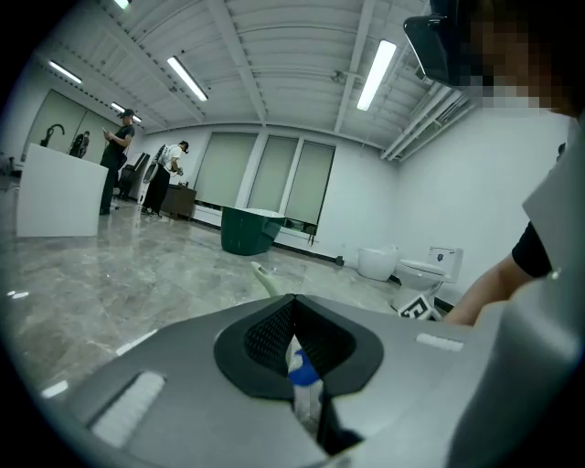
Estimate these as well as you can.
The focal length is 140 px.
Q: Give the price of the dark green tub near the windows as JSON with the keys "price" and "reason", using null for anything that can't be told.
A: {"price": null, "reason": "The photo doesn't show what the tub costs."}
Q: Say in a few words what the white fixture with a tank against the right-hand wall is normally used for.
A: Using the bathroom
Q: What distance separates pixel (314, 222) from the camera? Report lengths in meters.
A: 2.90 m
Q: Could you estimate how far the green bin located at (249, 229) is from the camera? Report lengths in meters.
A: 1.50 m
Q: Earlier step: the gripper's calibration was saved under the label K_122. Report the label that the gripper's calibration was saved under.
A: The gripper's calibration was saved under the label K_122.
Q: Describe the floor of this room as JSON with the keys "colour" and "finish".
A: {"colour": "grey", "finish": "shiny, marble-like"}
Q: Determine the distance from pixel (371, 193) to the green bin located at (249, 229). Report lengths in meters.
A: 2.58 m
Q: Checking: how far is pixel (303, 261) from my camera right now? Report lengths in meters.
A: 2.10 m
